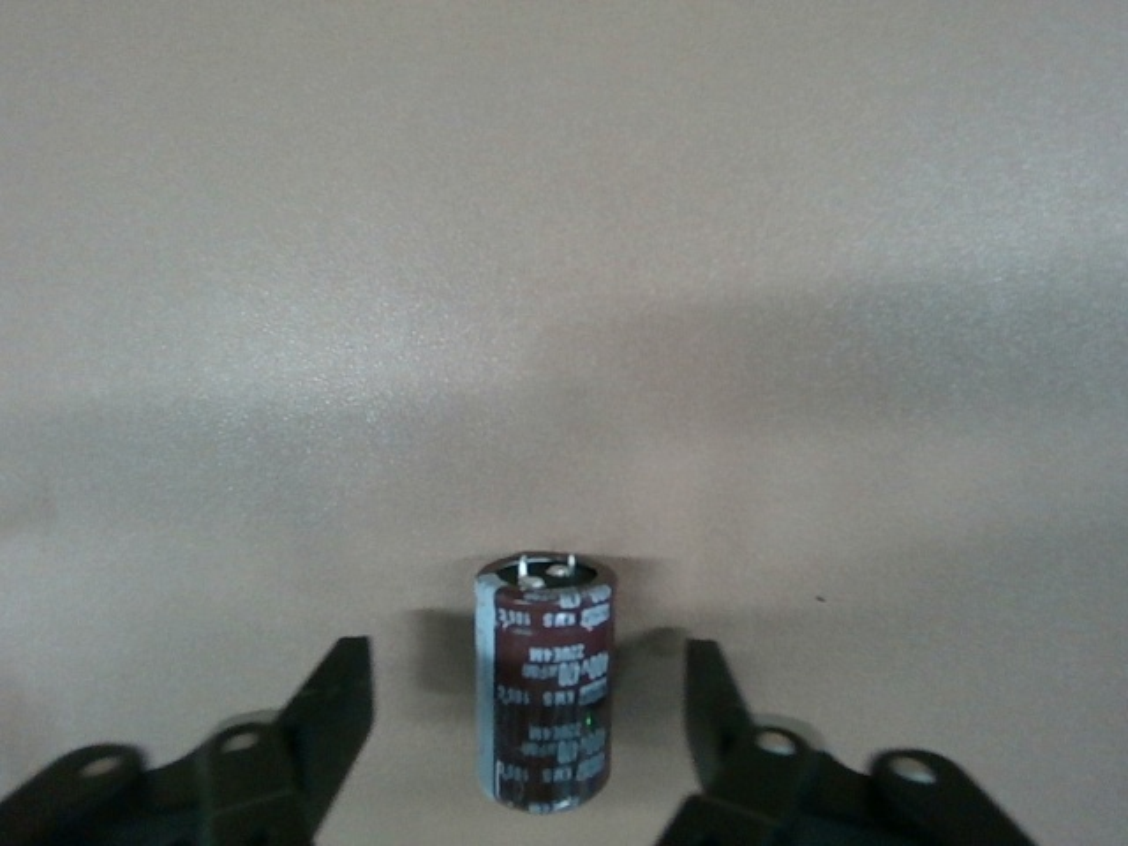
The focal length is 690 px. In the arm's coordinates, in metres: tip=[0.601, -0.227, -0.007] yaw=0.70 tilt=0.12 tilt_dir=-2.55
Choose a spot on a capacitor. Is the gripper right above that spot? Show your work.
Capacitor: pixel (545, 686)
Spot straight below the gripper: (526, 688)
Gap right in the image ≈ 0.009 m
Gap up in the image ≈ 0.014 m
Image right, in the arm's axes = (cos(yaw), sin(yaw)) = (cos(0.70), sin(0.70)) = (0.765, 0.644)
Image up, in the arm's axes = (-sin(yaw), cos(yaw)) = (-0.644, 0.765)
Move = gap right × image right + gap up × image up = 0.009 × (0.765, 0.644) + 0.014 × (-0.644, 0.765) = (-0.002, 0.017) m
Goal = tip + move = (0.601, -0.227) + (-0.002, 0.017) = (0.599, -0.210) m
Distance to move = √((-0.002)² + 0.017²) = 0.017 m
Lined up (within 0.02 m)? 0.017 < 0.02, so yes
